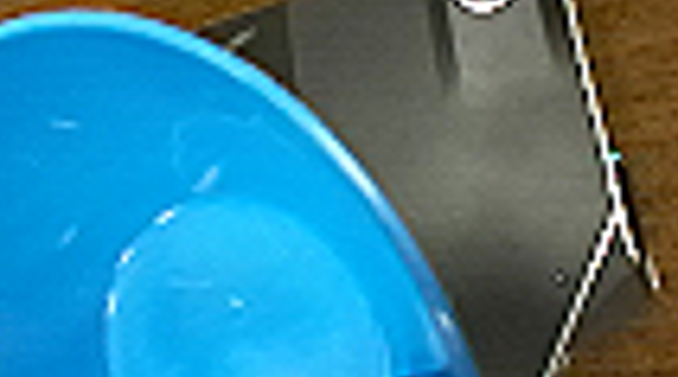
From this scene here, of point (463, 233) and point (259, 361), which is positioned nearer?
point (259, 361)

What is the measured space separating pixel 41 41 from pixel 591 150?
367 mm

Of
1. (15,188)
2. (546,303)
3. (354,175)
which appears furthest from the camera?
(546,303)

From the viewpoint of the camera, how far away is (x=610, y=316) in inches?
16.02

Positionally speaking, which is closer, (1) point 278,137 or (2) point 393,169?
(1) point 278,137

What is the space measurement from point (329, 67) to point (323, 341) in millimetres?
360

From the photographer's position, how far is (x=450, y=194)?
17.36 inches

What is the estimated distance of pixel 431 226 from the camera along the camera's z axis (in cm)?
44.5

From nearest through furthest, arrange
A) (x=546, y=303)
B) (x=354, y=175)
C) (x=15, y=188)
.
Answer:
(x=354, y=175), (x=15, y=188), (x=546, y=303)

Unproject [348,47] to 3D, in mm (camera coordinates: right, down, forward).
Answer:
(8, -121, 489)

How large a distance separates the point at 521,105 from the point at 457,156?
2.37 inches

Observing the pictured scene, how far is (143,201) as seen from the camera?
0.184m

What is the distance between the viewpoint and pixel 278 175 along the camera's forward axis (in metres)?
0.161

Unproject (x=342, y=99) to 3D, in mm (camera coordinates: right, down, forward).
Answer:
(3, -76, 486)

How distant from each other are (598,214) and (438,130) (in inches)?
5.06

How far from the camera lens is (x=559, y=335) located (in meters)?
0.401

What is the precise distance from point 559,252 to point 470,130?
109 mm

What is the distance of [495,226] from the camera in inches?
16.74

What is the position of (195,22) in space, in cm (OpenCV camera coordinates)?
(-20.1, -23.3, 79.4)

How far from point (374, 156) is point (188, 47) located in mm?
352

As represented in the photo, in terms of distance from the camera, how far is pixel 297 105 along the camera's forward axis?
119mm

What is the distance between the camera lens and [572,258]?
40.1cm

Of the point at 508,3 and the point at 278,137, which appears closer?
the point at 278,137
